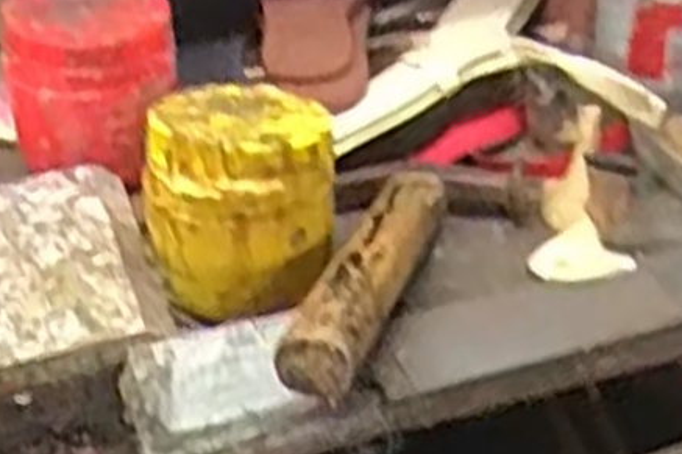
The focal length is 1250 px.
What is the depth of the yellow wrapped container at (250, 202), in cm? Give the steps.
Endpoints: (231, 83), (231, 320)
Real span ≈ 12.2 cm
Apparent span = 320 − 83 = 237 px
Depth = focal length × real span / apparent span = 1250 × 12.2 / 237 = 64.3 cm
